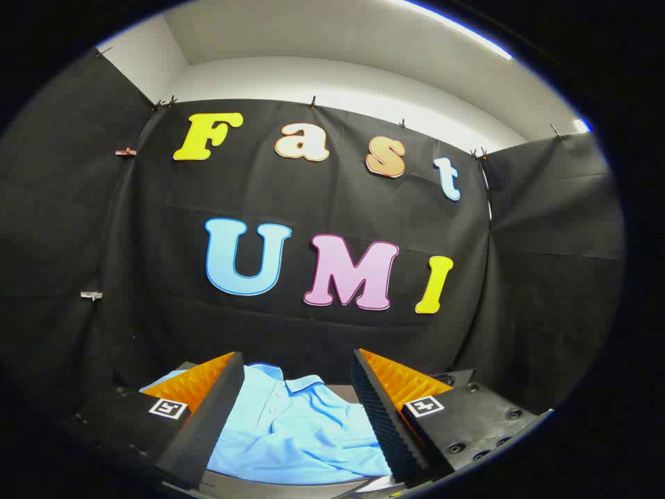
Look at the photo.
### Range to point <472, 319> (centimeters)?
The camera is 98.4 centimeters from point <472, 319>.

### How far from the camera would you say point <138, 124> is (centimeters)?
I'd estimate 56.8 centimeters.

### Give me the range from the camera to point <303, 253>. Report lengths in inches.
Roughly 32.3 inches from the viewpoint.

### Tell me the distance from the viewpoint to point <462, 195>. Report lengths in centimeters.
I'd say 103.0 centimeters.

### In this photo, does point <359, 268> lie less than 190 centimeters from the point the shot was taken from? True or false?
true

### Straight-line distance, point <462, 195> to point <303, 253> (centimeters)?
approx 92.1 centimeters

